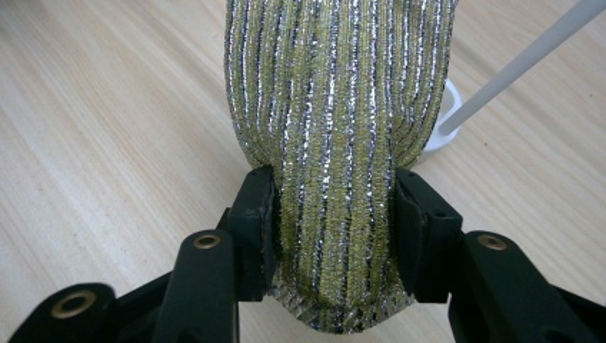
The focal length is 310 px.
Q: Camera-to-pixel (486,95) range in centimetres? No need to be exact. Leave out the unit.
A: 14
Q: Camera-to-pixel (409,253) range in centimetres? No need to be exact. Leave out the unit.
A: 8
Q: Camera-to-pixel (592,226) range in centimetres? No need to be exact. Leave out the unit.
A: 20
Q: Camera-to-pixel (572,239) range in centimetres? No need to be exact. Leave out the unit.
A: 20
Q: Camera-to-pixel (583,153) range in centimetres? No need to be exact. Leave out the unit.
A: 22
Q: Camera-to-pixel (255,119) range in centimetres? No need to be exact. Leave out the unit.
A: 9
